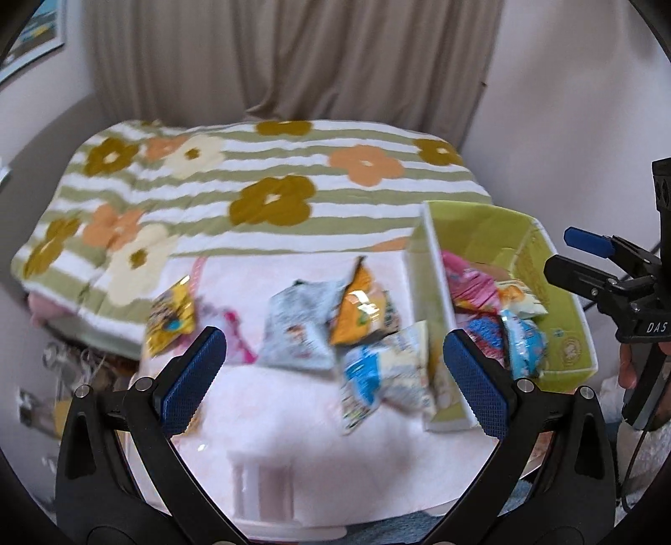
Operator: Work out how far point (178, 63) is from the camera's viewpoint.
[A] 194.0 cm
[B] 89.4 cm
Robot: B
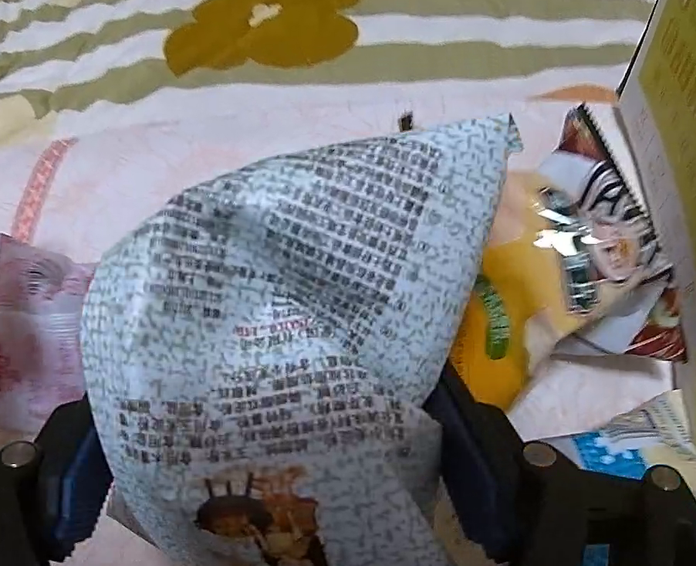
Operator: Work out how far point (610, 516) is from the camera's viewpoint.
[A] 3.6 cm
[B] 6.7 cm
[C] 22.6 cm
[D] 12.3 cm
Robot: B
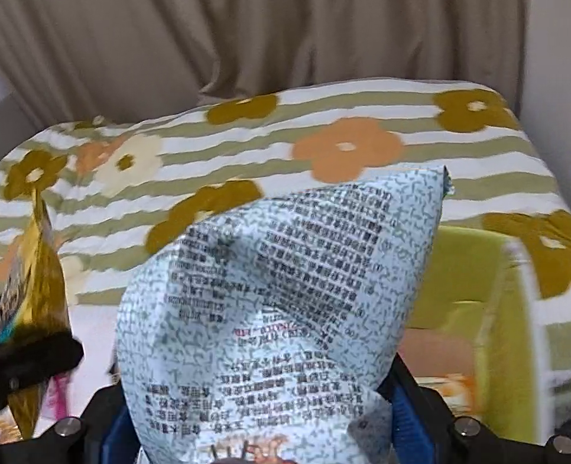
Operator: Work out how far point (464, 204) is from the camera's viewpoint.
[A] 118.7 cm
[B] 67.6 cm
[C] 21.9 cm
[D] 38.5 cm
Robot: B
